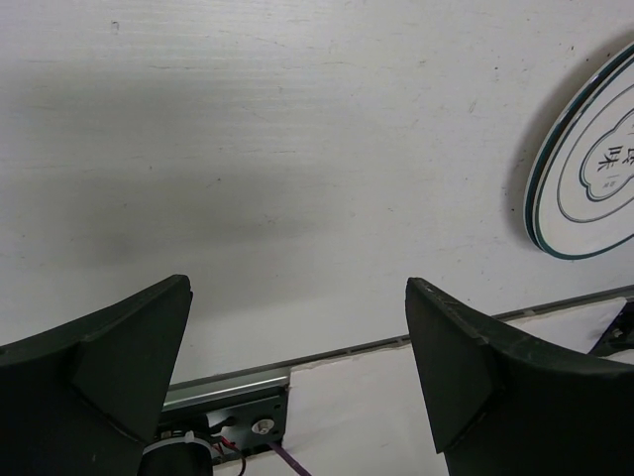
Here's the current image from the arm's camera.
Question: left or right to line up w/ the white plate seen at (580,190)?
[a] left [b] right
Answer: [b] right

Question: How deep is the white plate seen at (580,190) relative to the fingertips, in the gripper's pointing direction?
[a] 0.146 m [b] 0.084 m
Answer: [a] 0.146 m

